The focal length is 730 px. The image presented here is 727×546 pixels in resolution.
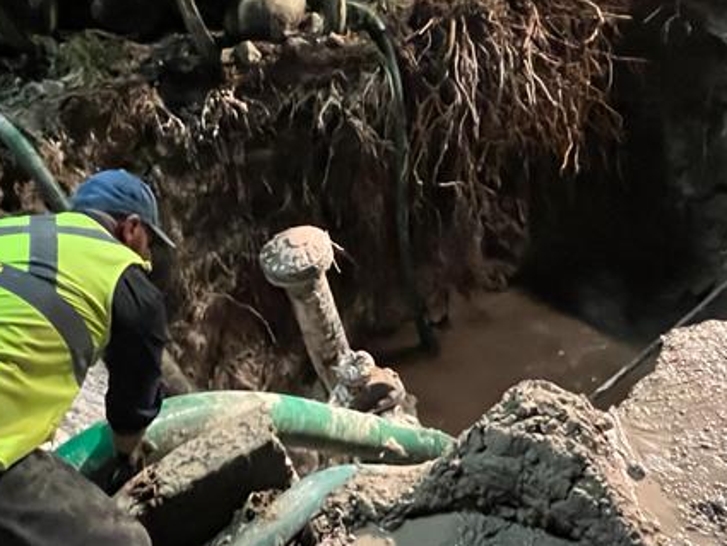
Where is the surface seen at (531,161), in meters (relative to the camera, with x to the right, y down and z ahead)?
(1.11, -0.77, 4.82)

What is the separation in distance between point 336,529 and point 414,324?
3.39 metres

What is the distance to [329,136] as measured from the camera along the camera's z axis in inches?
166

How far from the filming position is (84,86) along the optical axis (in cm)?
373

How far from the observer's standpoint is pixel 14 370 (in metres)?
1.46

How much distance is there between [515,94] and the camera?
170 inches

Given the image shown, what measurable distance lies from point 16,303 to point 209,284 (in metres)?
2.81

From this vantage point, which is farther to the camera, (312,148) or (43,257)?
(312,148)

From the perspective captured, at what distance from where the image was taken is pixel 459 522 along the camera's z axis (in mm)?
1813

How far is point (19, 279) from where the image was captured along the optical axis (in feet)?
5.00

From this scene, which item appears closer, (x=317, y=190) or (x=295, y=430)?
(x=295, y=430)

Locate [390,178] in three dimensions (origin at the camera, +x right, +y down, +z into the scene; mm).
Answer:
(166, -611, 4514)

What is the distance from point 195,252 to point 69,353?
2646 millimetres

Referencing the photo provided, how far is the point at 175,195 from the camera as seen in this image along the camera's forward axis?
13.0 feet

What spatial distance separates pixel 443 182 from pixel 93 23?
2.44 metres

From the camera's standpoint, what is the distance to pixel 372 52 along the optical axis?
4.06 m

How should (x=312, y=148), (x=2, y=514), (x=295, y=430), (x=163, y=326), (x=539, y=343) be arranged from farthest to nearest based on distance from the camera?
(x=539, y=343) → (x=312, y=148) → (x=295, y=430) → (x=163, y=326) → (x=2, y=514)

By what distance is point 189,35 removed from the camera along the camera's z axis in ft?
13.1

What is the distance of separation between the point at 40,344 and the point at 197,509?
1.97ft

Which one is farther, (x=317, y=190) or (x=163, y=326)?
(x=317, y=190)

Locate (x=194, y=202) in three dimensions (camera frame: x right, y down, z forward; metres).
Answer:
(-0.94, -0.41, 4.04)

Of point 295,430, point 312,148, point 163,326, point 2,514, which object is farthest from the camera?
point 312,148

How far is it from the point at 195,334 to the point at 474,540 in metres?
2.78
